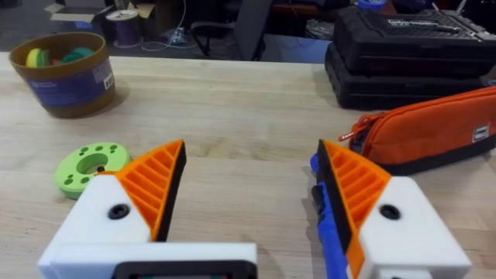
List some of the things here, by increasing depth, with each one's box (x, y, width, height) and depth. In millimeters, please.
- blue tool: [310, 154, 38, 125], 251 mm
- orange pencil case: [339, 86, 157, 89], 348 mm
- green tape roll: [55, 143, 76, 56], 352 mm
- black tool case: [334, 7, 162, 71], 426 mm
- brown bucket: [9, 33, 106, 85], 444 mm
- black tool case: [325, 43, 162, 66], 476 mm
- black office chair: [191, 0, 82, 60], 1286 mm
- cardboard box: [45, 4, 70, 39], 2751 mm
- cable spool: [106, 10, 37, 38], 2782 mm
- cardboard box: [128, 0, 56, 37], 2967 mm

